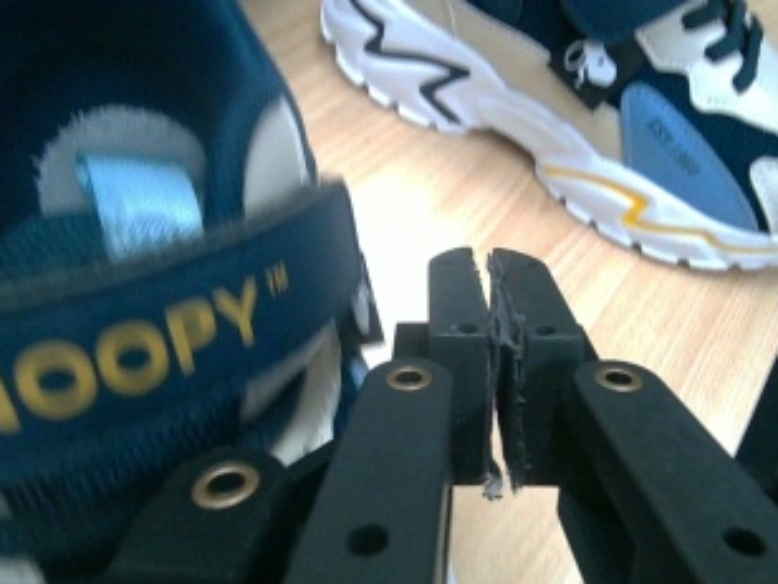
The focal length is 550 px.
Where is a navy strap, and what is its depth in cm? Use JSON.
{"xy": [59, 357], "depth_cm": 5.9}
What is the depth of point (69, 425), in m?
0.062
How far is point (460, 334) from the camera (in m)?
0.084
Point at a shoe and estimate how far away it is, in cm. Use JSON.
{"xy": [700, 155], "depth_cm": 18.1}
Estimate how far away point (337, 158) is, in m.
0.202
